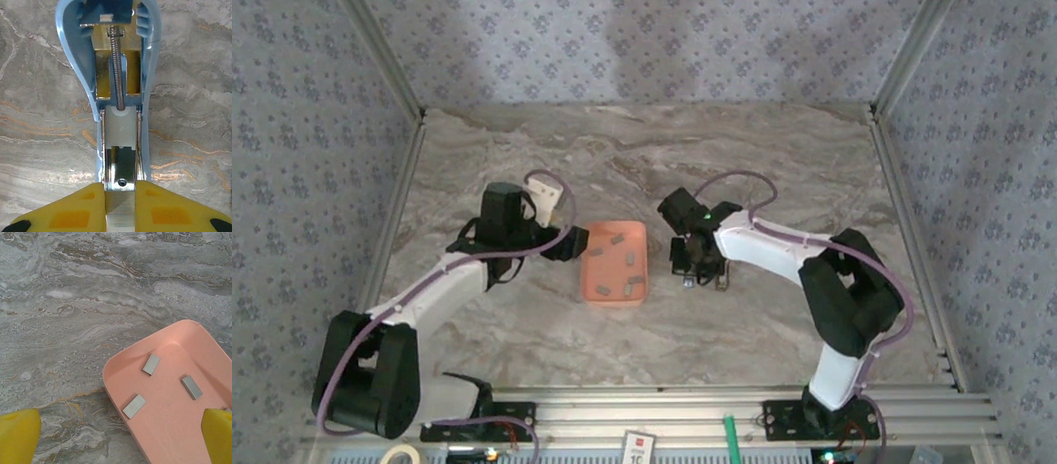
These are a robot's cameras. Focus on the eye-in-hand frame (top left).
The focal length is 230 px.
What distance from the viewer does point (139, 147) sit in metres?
0.102

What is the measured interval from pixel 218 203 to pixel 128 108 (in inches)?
2.87

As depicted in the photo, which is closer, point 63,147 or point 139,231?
point 139,231

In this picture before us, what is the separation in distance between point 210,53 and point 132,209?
0.075 meters

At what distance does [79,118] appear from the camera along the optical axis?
117 millimetres

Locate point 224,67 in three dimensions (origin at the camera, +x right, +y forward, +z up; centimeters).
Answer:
(4.9, 10.3, 2.2)

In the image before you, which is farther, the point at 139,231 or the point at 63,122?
the point at 63,122

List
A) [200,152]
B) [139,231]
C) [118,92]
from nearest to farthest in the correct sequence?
[139,231] → [118,92] → [200,152]

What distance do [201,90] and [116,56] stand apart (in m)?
0.050

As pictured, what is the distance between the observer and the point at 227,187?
4.67 inches

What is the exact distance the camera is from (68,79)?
11.3 cm

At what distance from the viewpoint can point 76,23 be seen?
63mm

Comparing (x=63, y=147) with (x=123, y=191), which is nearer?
(x=123, y=191)

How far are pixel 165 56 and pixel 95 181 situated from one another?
7.1 centimetres

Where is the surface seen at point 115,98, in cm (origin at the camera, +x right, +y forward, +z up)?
(0.0, 9.2, 0.7)

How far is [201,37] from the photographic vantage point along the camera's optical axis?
0.331 ft

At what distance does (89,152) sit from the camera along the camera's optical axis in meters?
0.122

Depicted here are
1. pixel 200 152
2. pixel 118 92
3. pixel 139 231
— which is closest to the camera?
pixel 139 231

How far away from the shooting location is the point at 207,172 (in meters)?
0.118

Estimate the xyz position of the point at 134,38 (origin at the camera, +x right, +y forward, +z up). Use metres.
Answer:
(0.006, 0.073, 0.025)

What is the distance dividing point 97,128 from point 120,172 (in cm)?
2.6

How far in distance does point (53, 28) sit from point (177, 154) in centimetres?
8.5

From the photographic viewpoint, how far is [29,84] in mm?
115
